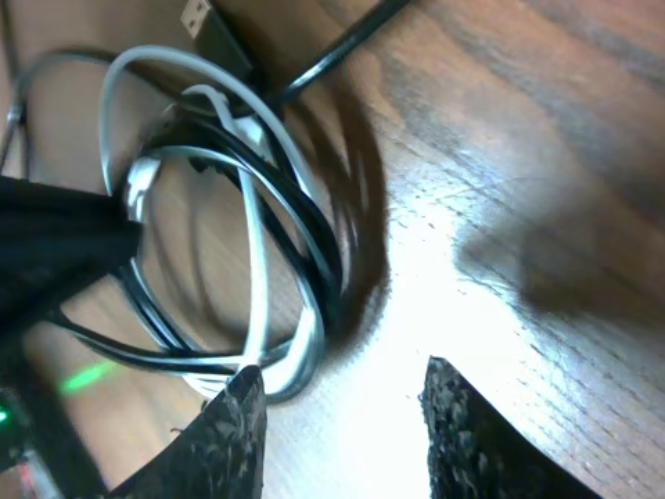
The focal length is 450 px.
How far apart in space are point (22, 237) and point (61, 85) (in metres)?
0.13

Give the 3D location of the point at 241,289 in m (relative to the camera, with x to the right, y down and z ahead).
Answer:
(-0.035, 0.015, 0.172)

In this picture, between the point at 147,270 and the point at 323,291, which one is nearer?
the point at 323,291

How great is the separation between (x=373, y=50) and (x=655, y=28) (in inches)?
2.32

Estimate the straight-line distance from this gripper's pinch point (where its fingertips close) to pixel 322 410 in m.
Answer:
0.07

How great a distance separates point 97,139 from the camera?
215 mm

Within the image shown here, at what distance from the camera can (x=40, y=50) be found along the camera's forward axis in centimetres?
23.0

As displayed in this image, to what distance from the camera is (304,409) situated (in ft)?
0.55

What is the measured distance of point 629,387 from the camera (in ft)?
0.31

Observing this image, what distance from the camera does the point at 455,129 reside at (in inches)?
4.10

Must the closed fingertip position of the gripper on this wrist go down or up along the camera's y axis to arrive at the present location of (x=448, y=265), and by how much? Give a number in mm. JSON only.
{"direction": "up", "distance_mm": 30}

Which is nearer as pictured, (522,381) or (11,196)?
(522,381)

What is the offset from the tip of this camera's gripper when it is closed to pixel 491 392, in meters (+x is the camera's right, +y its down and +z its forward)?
(0.041, 0.003, 0.021)

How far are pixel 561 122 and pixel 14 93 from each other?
30.2 cm

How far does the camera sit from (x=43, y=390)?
1.322 feet

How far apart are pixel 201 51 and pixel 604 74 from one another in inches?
4.74

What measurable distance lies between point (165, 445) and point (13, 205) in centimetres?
18.1

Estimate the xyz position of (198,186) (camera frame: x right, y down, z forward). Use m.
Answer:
(-0.051, -0.024, 0.173)

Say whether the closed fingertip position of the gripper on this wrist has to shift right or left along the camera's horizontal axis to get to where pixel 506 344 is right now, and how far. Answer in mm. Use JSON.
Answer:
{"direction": "right", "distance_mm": 43}

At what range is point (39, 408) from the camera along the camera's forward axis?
0.39m

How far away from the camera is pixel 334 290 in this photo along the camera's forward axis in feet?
0.40

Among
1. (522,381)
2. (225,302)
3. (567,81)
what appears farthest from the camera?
(225,302)

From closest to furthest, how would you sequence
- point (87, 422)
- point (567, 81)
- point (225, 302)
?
point (567, 81)
point (225, 302)
point (87, 422)

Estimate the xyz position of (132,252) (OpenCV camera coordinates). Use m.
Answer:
(-0.072, 0.001, 0.160)

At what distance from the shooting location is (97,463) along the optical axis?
1.180 ft

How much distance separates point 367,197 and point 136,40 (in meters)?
0.12

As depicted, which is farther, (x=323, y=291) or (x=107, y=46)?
(x=107, y=46)
